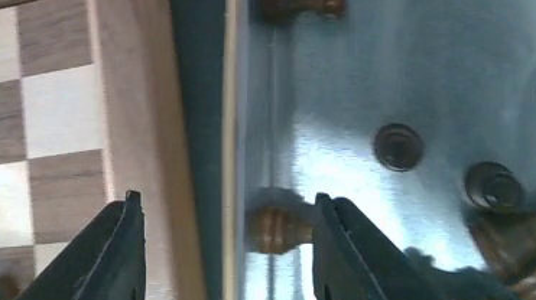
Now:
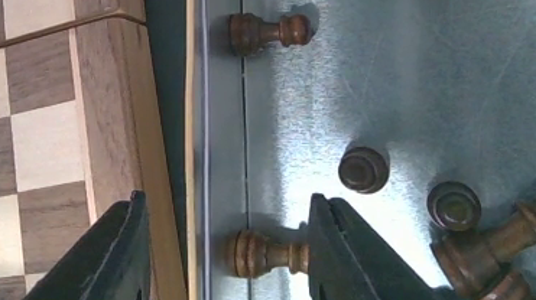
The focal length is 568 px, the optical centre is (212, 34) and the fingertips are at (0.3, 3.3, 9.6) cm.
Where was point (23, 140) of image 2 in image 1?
[35, 105]
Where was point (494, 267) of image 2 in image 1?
[534, 250]
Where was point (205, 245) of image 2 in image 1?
[239, 218]
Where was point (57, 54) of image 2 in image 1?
[73, 14]
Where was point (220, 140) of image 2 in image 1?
[253, 111]
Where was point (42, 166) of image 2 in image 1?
[55, 132]
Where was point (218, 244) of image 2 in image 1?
[247, 218]
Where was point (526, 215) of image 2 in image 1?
out of view
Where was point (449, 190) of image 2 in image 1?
[493, 170]
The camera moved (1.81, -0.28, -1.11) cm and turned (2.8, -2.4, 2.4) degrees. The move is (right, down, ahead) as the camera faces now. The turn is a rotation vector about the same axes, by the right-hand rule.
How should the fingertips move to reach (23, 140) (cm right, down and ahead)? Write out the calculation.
In image 1: (35, 105)
Lens distortion: small
With the camera's turn undone = (35, 105) rotated by (-2.8, 2.4, -2.4) degrees = (63, 139)
Parallax in x = 63 - 23 = 40 px
Pixels from centre = 63 - 212 = -149 px
Depth = (focal length * move right - pixels from centre * move ahead) / parallax = (568 * 1.81 - (-149) * (-1.11)) / 40 = (1028.08 - 165.39) / 40 = 862.69 / 40 = 21.6 cm
Right of the camera = (x - centre x) * depth / focal length = (23 - 212) * 21.6 / 568 = -7.2 cm
Down from the camera = (y - centre y) * depth / focal length = (140 - 34) * 21.6 / 568 = 4.0 cm
Offset = (right, down, depth) - fingertips = (-7.2, 4.0, 21.6) - (0.3, 3.3, 9.6) = (-7.5, 0.7, 12.0) cm
Between the fingers? no
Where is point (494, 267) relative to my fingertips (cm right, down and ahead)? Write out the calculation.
In image 1: (534, 250)
Lens distortion: small
With the camera's turn undone = (534, 250) rotated by (-2.8, 2.4, -2.4) degrees = (583, 274)
Parallax in x = 583 - 494 = 89 px
Pixels from centre = 583 - 212 = 371 px
Depth = (focal length * move right - pixels from centre * move ahead) / parallax = (568 * 1.81 - 371 * (-1.11)) / 89 = (1028.08 - (-411.81)) / 89 = 1439.89 / 89 = 16.2 cm
Right of the camera ~ 8.2 cm
Down from the camera ~ 6.7 cm
Offset = (right, down, depth) - fingertips = (8.2, 6.7, 16.2) - (0.3, 3.3, 9.6) = (7.9, 3.4, 6.6) cm
Between the fingers? no
